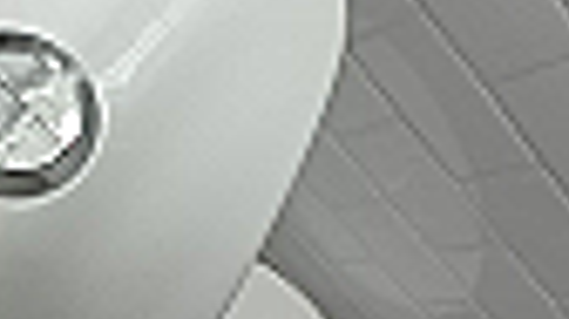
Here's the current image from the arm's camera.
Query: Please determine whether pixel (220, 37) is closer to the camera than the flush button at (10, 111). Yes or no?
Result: no
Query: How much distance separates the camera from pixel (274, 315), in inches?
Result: about 28.5 inches
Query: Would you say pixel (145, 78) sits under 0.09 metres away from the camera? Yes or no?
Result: no
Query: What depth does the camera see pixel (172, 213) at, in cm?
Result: about 23.0 centimetres
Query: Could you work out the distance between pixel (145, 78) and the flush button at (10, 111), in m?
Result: about 0.054 metres
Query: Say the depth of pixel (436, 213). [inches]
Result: about 22.1 inches
